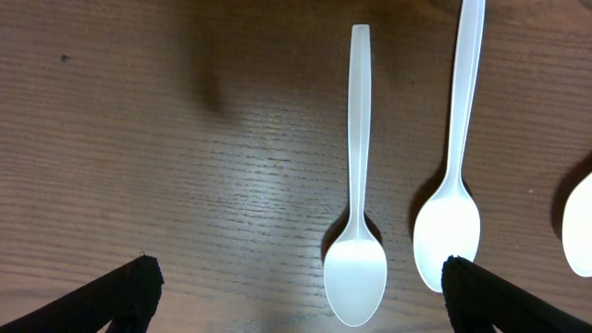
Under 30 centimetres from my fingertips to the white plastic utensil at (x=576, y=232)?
yep
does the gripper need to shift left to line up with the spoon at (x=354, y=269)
nope
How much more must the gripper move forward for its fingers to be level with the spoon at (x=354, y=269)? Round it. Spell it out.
six centimetres
